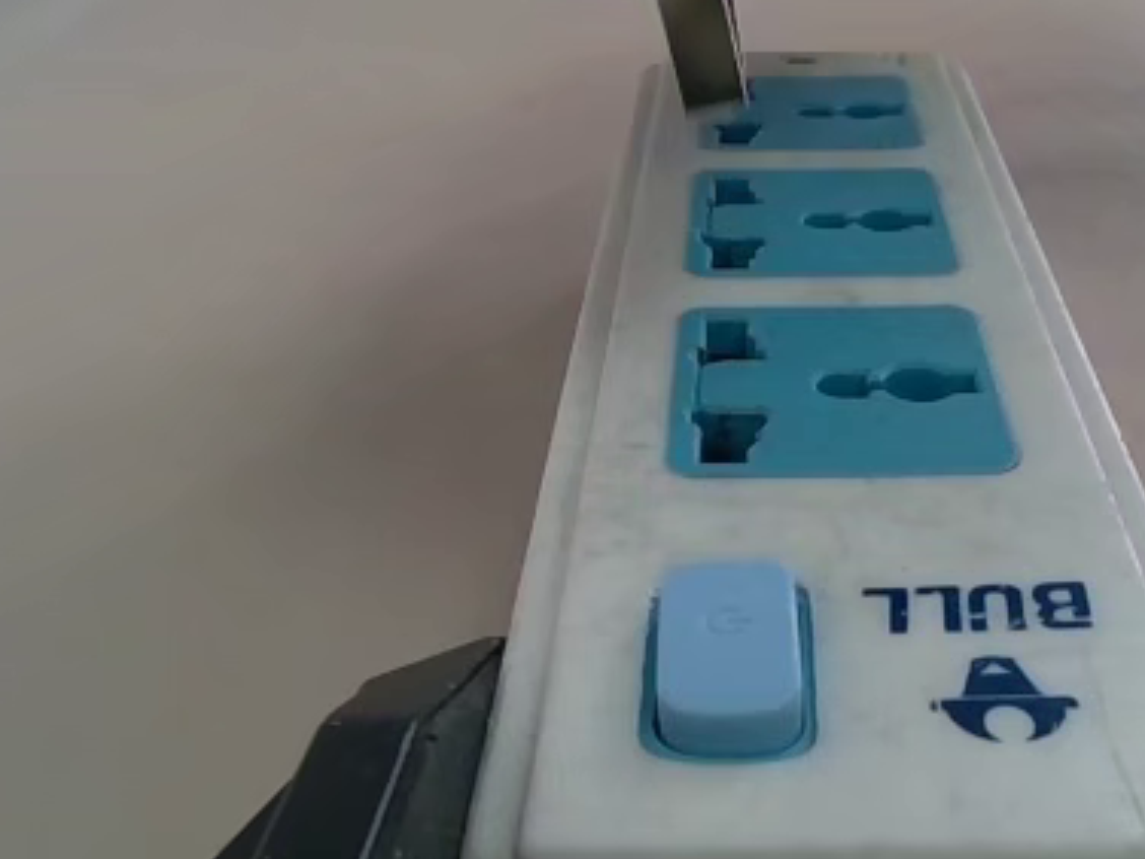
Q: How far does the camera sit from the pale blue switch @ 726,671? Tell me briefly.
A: Somewhere near 8.5 cm.
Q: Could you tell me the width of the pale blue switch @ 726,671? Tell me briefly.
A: About 1.0 cm.
